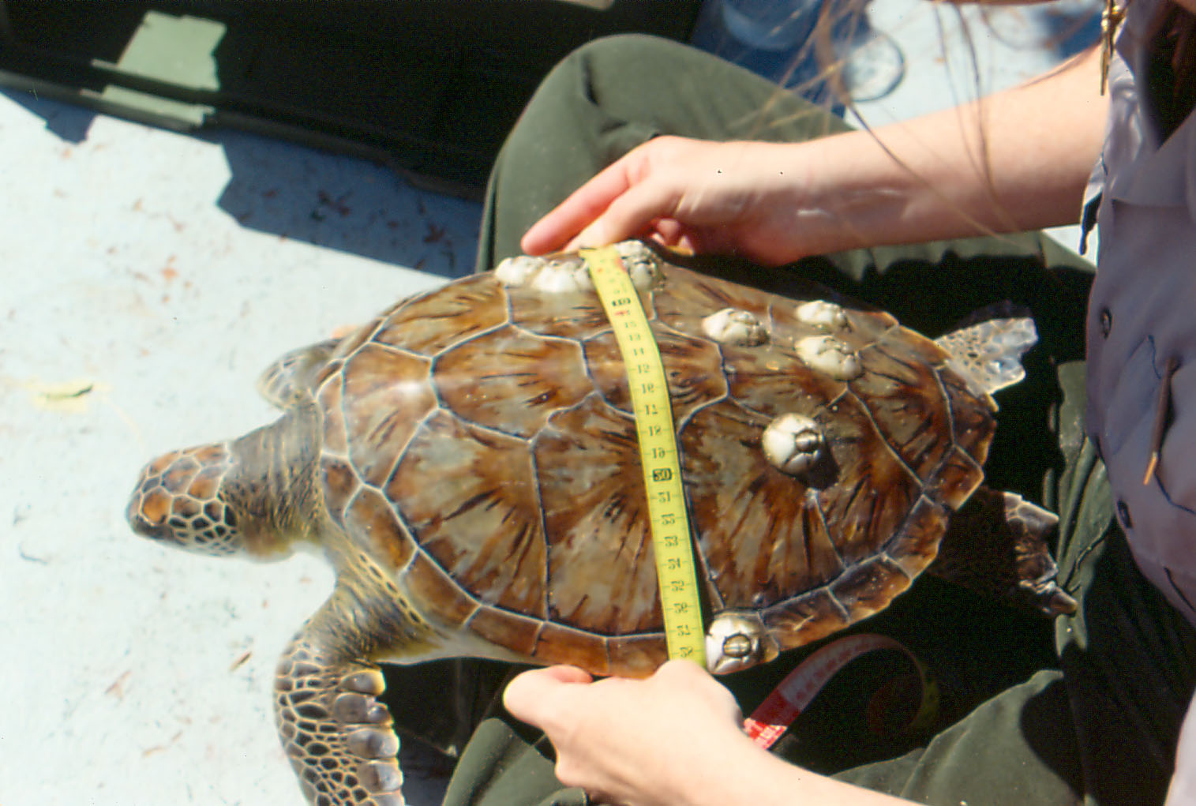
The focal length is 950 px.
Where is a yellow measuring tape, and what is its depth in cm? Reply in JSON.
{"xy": [653, 455], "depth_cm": 55.1}
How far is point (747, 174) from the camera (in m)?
0.622
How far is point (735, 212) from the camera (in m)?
0.634
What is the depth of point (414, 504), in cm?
55.6
